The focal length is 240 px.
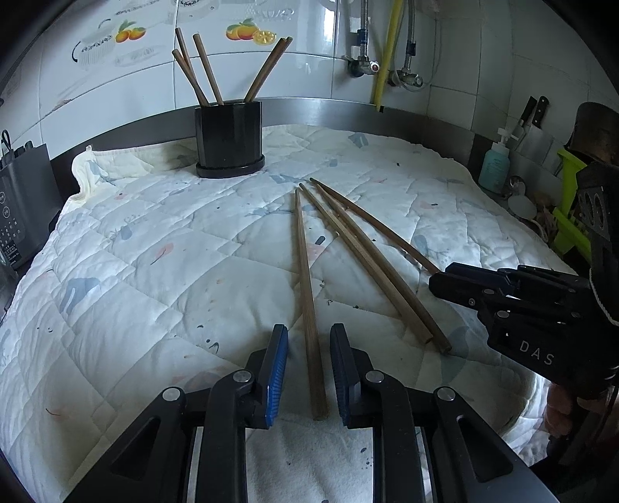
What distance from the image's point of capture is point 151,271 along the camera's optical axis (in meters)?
0.160

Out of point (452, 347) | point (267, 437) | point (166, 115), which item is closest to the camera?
point (267, 437)

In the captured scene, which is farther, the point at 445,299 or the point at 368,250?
the point at 368,250

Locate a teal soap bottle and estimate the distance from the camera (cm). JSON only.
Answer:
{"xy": [493, 166], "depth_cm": 39.1}

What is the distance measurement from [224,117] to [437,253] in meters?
0.309

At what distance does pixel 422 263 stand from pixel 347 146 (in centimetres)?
36.8

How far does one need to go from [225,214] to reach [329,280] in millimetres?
134

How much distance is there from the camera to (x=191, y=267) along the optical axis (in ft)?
0.547

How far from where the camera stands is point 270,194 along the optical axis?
26.9cm

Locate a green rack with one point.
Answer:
[569,216]

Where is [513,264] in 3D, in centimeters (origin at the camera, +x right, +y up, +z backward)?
(22.4, 0.4, -19.1)

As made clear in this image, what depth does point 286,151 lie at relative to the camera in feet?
1.377

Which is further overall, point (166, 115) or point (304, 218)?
point (166, 115)

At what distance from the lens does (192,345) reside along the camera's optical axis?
0.386ft

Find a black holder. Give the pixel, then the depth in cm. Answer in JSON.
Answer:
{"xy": [228, 139], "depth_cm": 28.6}

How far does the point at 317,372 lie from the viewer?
4.36 inches

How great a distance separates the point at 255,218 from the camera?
22.4cm

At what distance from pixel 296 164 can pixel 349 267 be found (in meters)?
0.260

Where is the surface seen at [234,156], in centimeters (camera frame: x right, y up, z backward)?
(-10.9, 16.2, -30.5)

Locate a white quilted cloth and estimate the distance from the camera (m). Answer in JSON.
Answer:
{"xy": [154, 271], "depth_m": 0.161}

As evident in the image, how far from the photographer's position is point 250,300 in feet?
0.480
